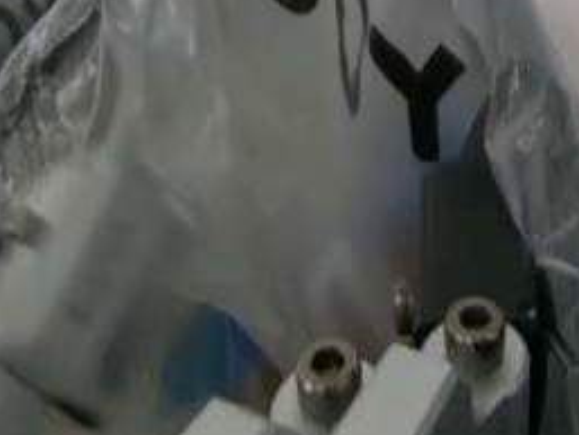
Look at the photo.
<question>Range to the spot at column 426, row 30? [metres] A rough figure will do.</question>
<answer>0.13 metres</answer>
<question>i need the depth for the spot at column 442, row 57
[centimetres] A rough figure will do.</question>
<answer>13 centimetres</answer>
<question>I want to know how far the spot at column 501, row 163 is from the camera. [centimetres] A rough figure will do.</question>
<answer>11 centimetres</answer>
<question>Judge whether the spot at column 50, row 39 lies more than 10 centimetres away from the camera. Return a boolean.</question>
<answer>true</answer>
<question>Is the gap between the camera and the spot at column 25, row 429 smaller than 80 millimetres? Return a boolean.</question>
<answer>false</answer>
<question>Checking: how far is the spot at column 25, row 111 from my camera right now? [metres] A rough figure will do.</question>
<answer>0.20 metres</answer>
